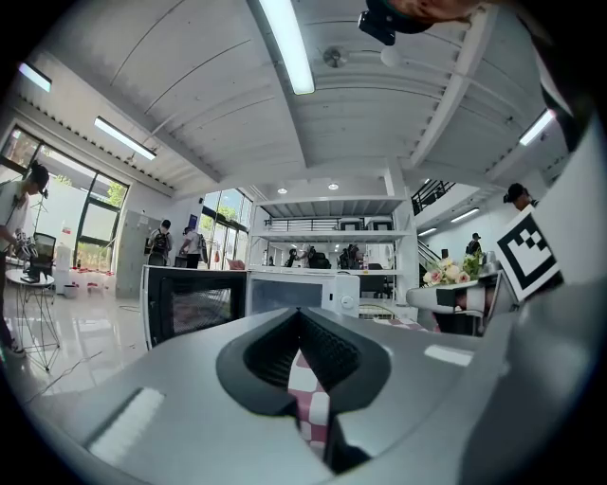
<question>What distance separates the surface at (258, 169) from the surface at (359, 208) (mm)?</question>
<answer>2049 millimetres</answer>
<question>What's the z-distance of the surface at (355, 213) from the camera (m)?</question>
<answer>2.07 metres</answer>
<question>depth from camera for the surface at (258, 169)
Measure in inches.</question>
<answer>103 inches</answer>
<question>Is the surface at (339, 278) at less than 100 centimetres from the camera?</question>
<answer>Yes</answer>
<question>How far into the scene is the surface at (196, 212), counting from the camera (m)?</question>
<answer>3.74 metres</answer>
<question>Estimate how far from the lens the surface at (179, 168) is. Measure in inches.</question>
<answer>92 inches</answer>
